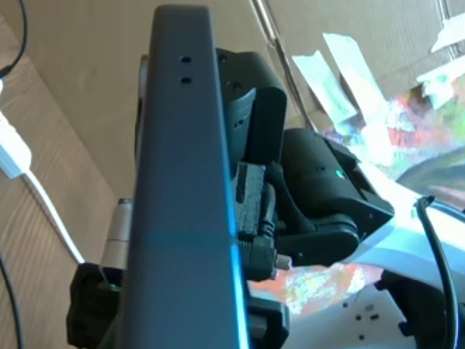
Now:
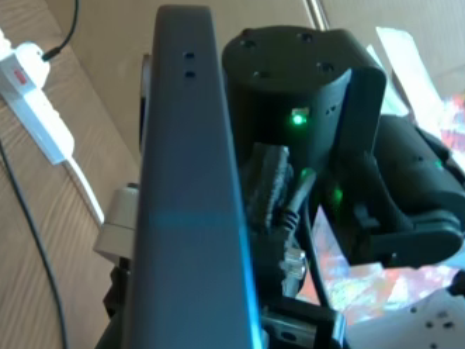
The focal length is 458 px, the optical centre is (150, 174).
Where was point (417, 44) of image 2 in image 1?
[361, 48]
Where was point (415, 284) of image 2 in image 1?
[371, 275]
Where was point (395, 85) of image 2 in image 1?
[342, 88]
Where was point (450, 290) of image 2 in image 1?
[376, 285]
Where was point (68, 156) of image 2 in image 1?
[25, 170]
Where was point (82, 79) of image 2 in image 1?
[41, 90]
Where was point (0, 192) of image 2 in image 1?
out of view
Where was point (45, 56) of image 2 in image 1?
out of view
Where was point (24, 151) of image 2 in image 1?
out of view
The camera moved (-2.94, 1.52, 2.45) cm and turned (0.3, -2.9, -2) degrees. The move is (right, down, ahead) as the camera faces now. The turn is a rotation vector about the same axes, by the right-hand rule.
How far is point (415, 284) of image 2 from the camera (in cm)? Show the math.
In image 1: (371, 275)
Lens distortion: small
With the camera's turn undone = (371, 275) rotated by (-0.3, 2.9, 2) degrees = (397, 288)
Parallax in x = 397 - 415 = -18 px
Pixels from centre = 397 - 150 = 247 px
Depth = (focal length * move right - pixels from centre * move ahead) / parallax = (458 * (-2.94) - 247 * 2.45) / (-18) = (-1346.52 - 605.15) / (-18) = -1951.67 / (-18) = 108.4 cm
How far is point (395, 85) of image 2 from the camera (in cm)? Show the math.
In image 1: (342, 88)
Lens distortion: small
With the camera's turn undone = (342, 88) rotated by (-0.3, 2.9, 2) degrees = (373, 96)
Parallax in x = 373 - 395 = -22 px
Pixels from centre = 373 - 150 = 223 px
Depth = (focal length * move right - pixels from centre * move ahead) / parallax = (458 * (-2.94) - 223 * 2.45) / (-22) = (-1346.52 - 546.35) / (-22) = -1892.87 / (-22) = 86.0 cm
